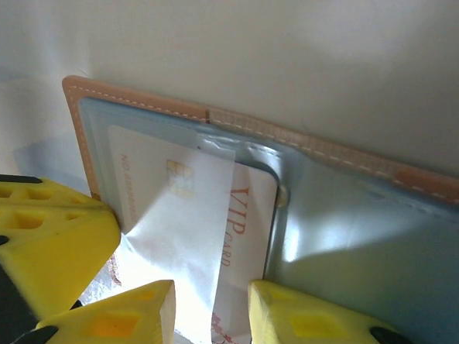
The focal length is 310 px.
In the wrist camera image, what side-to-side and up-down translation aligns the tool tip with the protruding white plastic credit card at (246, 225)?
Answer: Right by 0.8 centimeters; up by 2.7 centimeters
